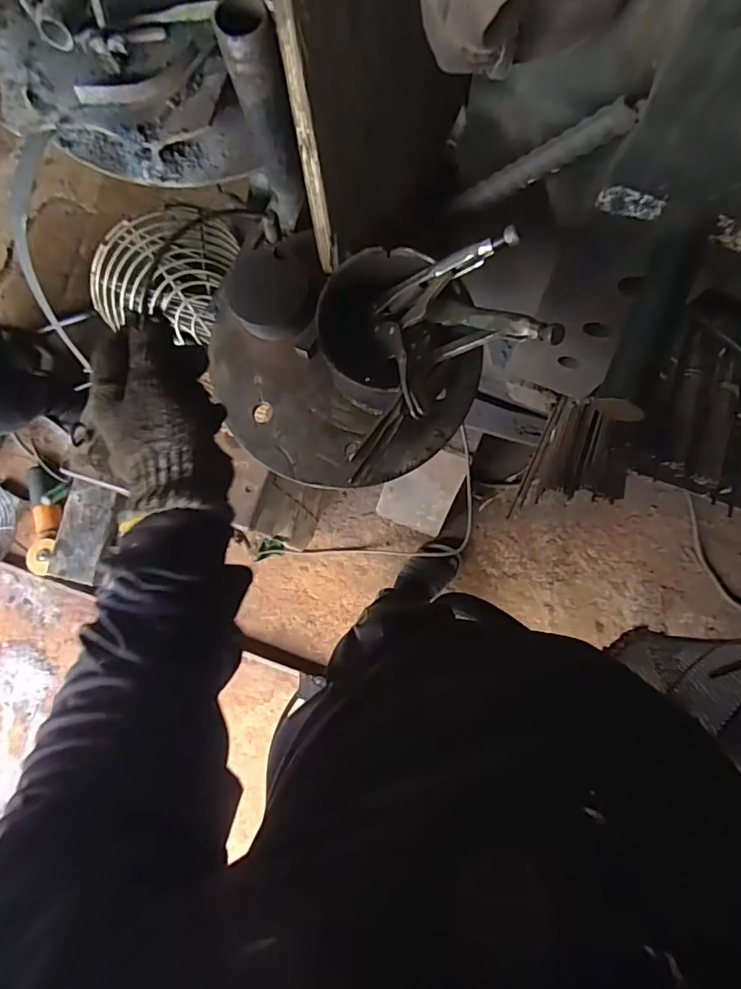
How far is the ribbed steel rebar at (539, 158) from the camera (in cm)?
40.9
